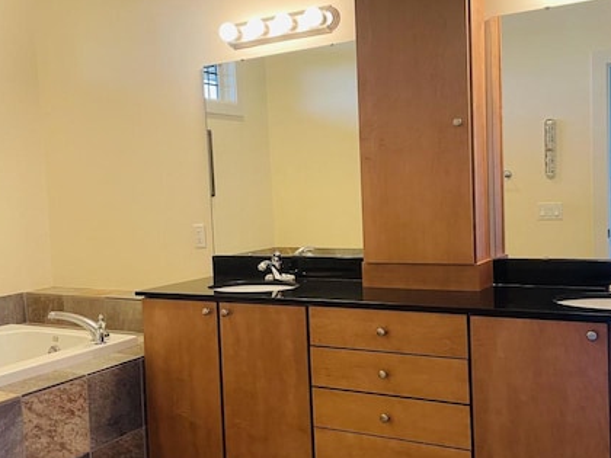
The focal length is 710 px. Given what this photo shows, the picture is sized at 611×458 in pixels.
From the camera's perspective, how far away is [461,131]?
2549mm

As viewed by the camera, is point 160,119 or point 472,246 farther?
point 160,119

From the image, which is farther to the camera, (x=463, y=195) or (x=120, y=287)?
(x=120, y=287)

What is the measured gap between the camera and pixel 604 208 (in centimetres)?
254

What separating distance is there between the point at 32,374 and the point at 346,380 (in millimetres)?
1237

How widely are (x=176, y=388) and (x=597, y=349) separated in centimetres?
161

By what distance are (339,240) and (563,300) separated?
983 mm

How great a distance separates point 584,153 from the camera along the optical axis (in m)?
2.57

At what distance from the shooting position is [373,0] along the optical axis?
107 inches

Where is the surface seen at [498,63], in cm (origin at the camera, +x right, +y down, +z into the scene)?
(71, -61, 266)

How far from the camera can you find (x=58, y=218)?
3.95 meters

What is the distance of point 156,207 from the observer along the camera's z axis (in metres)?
3.58

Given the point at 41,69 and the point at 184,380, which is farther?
the point at 41,69

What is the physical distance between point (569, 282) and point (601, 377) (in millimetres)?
614

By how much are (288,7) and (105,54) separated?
111 centimetres

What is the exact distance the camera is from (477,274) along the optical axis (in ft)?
8.42

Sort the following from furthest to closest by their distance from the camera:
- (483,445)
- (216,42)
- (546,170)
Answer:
(216,42) > (546,170) > (483,445)

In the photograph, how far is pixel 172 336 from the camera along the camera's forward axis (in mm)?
2863

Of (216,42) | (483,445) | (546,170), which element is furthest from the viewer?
(216,42)

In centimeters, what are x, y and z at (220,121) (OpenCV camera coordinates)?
(-40, -51, 335)

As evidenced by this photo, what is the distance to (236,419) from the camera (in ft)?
8.91

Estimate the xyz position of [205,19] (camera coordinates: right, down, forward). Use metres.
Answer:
(-0.47, -0.98, 3.36)

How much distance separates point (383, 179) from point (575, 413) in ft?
3.54
